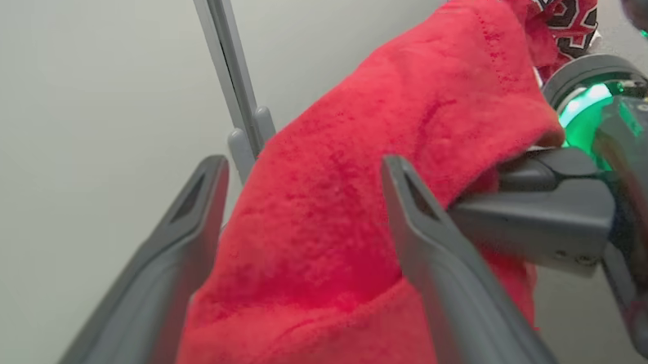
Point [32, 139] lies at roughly 45.6 cm from the camera.
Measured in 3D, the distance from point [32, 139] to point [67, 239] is 14.4 cm.
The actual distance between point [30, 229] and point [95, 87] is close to 19.3 cm.
